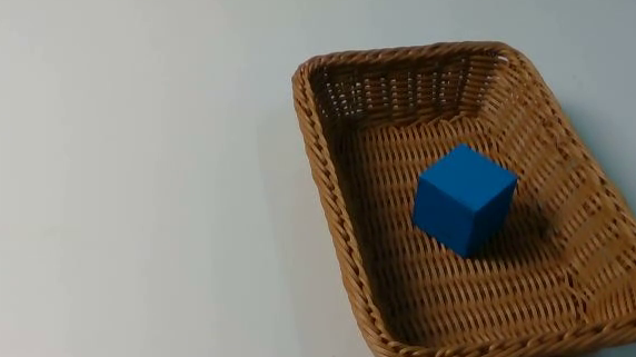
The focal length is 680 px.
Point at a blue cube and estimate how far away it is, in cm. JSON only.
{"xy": [464, 198], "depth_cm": 46.4}
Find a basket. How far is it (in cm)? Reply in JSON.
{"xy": [326, 187], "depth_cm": 46.4}
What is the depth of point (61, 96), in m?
0.607
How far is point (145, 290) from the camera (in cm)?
48.1
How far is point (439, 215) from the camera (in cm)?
48.5
